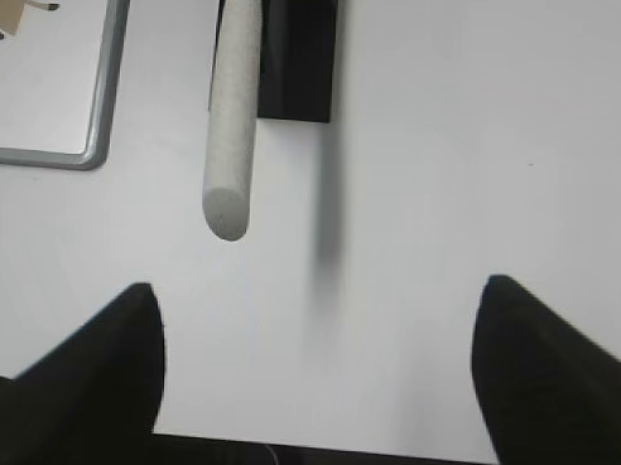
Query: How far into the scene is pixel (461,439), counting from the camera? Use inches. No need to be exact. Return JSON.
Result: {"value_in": 14}
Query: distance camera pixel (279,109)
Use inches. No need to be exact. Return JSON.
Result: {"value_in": 15}
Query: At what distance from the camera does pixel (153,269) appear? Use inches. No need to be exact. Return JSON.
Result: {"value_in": 15}
